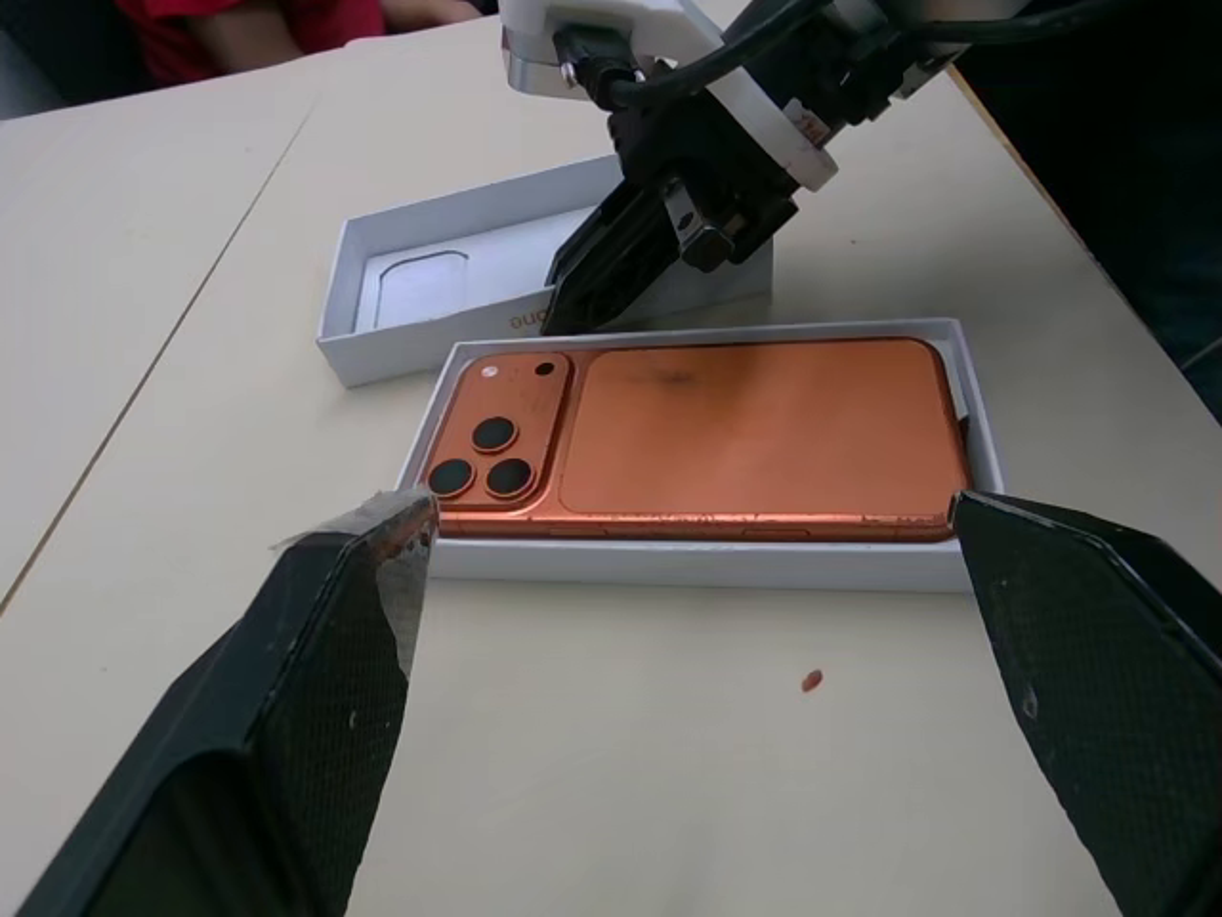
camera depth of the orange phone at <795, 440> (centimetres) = 21
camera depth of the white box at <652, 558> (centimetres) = 20
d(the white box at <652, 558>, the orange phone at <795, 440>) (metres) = 0.05
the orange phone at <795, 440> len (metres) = 0.15
